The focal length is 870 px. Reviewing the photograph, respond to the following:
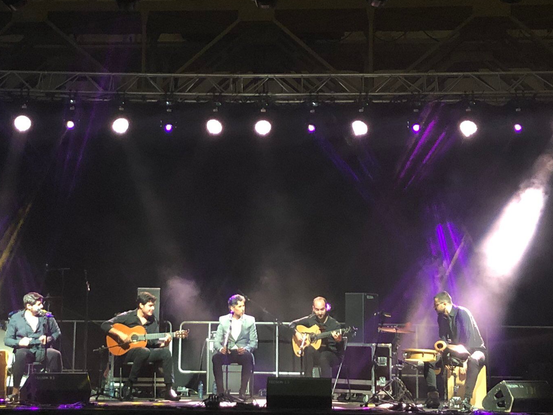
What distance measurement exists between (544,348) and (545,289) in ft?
2.92

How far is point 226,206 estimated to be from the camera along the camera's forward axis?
13290 mm

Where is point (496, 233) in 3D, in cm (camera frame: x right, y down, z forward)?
(328, 39, 1317)

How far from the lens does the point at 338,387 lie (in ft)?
38.5

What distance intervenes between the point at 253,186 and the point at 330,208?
123 cm

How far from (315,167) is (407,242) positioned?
179 centimetres

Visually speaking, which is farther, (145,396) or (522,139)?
(522,139)

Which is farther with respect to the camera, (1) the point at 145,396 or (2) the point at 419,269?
(2) the point at 419,269

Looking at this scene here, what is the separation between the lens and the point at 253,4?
1295cm

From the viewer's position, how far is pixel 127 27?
13.7 metres

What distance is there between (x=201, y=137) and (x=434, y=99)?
3506 mm

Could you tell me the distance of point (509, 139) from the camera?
13069mm

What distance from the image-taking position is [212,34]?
45.9 ft

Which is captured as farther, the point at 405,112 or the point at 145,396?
the point at 405,112

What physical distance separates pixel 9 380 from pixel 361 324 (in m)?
4.77

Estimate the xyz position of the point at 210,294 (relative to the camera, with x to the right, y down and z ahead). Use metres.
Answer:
(-0.99, 1.32, 13.13)

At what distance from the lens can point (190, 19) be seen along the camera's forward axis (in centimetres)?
1331

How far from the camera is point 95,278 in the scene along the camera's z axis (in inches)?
512

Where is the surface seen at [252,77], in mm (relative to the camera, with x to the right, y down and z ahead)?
(-342, -1847, 12317)

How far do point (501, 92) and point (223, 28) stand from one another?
4488 mm

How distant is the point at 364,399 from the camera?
1040cm
